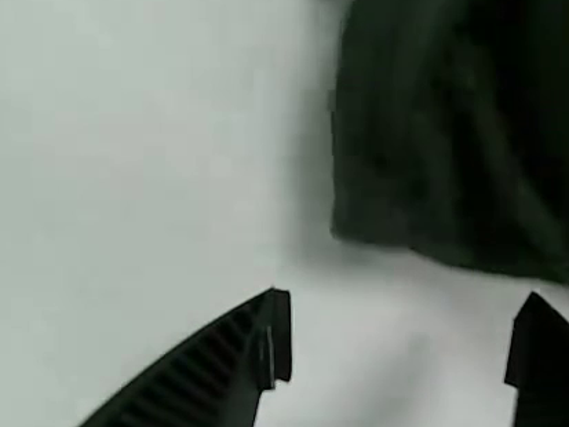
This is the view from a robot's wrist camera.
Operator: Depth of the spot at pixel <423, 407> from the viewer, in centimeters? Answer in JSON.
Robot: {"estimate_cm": 17.2}
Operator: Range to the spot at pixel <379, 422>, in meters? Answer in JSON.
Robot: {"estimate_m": 0.175}
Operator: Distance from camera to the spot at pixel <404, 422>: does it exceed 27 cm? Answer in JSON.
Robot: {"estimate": false}
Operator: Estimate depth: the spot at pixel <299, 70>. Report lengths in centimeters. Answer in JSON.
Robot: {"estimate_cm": 15.6}
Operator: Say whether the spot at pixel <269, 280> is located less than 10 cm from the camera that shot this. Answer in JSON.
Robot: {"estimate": false}
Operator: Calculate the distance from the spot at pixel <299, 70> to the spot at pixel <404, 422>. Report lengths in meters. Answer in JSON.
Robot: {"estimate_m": 0.101}
